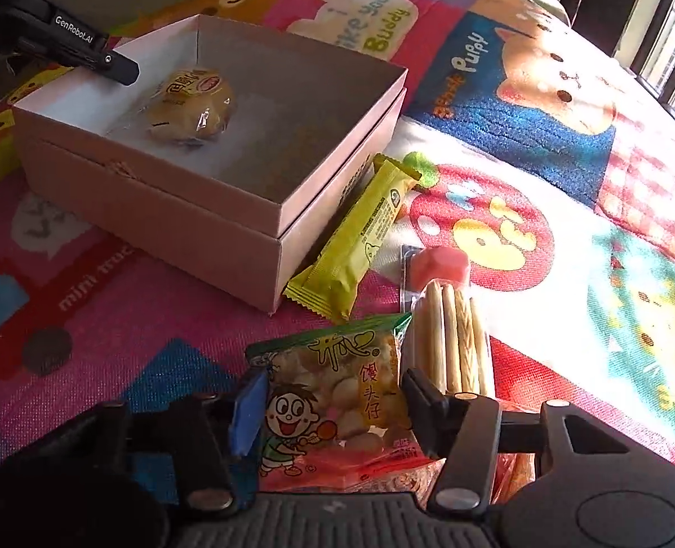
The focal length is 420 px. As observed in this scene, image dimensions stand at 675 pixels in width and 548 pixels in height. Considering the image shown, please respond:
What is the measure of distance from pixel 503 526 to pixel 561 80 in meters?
0.451

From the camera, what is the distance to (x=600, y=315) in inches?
9.93

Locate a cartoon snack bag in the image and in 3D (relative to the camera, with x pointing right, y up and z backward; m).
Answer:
[328,375], at (-0.003, -0.033, -0.132)

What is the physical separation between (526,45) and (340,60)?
0.244 meters

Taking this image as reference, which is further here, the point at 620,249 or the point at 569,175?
the point at 569,175

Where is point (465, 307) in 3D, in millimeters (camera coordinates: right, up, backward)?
(61, -16, -195)

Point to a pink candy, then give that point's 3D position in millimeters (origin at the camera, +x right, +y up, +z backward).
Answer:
(440,267), at (57, 4, -229)

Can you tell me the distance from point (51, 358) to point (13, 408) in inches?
1.28

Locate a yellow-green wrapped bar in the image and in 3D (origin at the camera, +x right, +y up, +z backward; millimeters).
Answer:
(361, 240), at (13, 18, -228)

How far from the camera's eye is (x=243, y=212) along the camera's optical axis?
0.168m

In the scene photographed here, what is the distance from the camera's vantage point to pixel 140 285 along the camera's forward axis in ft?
0.671

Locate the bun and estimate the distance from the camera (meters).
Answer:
[193, 101], 0.264 meters

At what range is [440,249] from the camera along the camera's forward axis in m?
0.240

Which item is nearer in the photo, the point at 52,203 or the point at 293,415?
the point at 293,415

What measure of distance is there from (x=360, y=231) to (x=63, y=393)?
0.574ft

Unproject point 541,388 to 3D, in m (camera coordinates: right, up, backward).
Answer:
(0.113, -0.063, -0.208)

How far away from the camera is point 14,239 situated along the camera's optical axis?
0.205m

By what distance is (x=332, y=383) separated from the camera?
0.131 m

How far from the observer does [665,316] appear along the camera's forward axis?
0.265 meters

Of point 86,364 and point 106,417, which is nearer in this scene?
point 106,417

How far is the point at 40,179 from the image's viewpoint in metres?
0.212
